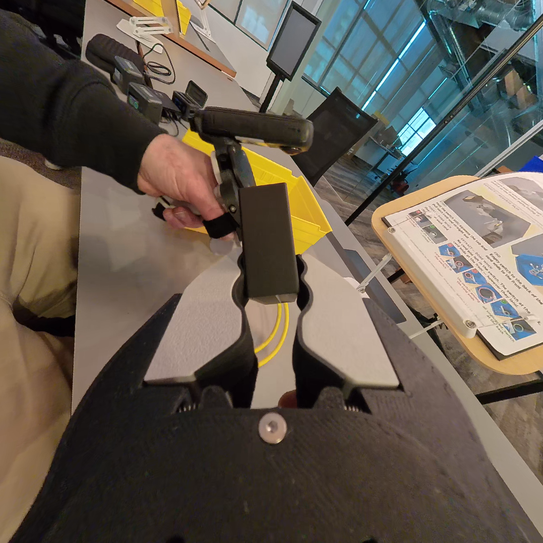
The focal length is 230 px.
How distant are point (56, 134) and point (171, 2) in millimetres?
1157

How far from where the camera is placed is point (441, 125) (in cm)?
151.9

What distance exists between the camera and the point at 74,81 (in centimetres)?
20.0

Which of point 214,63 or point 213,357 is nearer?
point 213,357

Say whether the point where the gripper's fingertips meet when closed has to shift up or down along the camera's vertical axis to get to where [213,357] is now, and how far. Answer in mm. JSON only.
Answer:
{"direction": "down", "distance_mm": 36}

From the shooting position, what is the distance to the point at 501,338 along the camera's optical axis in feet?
1.040

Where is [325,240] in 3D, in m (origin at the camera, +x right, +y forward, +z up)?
(0.159, 0.674, 0.092)

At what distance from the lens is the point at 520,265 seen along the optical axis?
0.358 meters

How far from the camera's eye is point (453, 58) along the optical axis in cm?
445.5

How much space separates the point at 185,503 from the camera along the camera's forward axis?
39 millimetres

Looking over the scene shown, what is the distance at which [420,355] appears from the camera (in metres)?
0.069

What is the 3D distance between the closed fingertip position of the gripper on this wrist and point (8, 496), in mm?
270

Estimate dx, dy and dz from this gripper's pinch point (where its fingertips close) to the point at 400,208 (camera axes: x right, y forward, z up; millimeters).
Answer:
(261, 318, 118)

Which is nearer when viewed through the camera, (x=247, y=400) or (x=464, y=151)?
(x=247, y=400)

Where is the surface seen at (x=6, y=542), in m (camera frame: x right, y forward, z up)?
(-0.193, 0.166, -0.197)

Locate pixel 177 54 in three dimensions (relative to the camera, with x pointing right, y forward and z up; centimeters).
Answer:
(-47.8, 115.8, 110.5)

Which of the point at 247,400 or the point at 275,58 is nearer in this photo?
the point at 247,400

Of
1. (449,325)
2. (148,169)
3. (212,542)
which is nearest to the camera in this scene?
(212,542)

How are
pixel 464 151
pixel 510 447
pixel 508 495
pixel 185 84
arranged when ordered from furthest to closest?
pixel 464 151, pixel 185 84, pixel 510 447, pixel 508 495

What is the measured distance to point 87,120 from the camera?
20.8cm

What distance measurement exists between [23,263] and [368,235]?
3.278 m

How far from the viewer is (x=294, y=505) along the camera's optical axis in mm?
39

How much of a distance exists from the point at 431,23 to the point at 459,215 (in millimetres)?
6497

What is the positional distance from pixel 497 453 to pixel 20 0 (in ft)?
8.733

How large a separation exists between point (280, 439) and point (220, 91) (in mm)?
1456

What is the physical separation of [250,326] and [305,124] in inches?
10.44

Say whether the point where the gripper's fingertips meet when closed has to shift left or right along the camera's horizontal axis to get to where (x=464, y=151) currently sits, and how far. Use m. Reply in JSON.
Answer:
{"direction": "right", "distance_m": 3.729}
